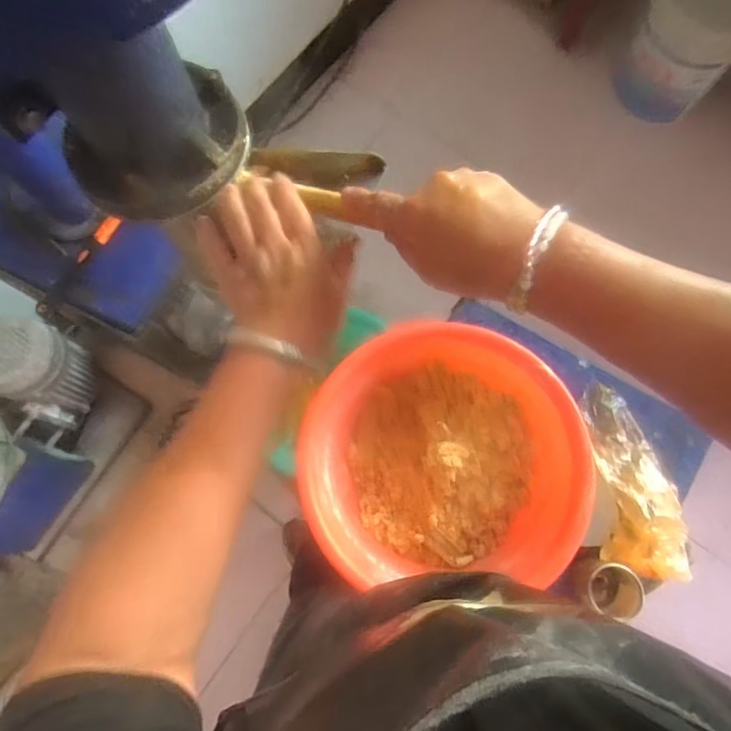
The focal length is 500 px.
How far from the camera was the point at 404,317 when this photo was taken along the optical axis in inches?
60.30

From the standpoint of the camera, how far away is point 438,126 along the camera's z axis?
2102 mm

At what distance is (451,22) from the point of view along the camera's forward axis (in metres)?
1.887

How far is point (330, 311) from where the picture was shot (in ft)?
1.206

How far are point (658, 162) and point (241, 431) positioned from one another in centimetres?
221.9

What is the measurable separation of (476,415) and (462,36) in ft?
5.667

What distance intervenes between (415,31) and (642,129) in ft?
3.106

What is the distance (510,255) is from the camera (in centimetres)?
28.3

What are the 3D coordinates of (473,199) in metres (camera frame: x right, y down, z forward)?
(0.065, -0.100, 0.301)

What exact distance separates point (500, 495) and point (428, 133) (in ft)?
5.756

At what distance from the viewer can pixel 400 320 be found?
154.1 cm

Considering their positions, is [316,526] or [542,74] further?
[542,74]

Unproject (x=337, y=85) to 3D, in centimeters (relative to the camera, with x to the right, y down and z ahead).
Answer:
(-10.3, -103.9, 185.3)

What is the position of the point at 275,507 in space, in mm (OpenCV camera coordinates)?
(-241, 379, 1329)

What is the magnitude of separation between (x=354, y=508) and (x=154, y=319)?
1.541 ft

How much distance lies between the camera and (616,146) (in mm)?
2008

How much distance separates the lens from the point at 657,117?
5.897 feet

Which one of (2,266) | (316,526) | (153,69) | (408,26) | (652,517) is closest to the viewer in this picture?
(153,69)

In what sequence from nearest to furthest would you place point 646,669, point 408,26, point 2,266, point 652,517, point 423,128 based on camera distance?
1. point 646,669
2. point 652,517
3. point 2,266
4. point 408,26
5. point 423,128

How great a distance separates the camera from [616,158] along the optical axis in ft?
6.658

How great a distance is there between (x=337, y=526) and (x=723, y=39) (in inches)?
76.32

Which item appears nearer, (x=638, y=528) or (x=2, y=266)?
(x=638, y=528)

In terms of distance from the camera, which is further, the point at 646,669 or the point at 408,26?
the point at 408,26
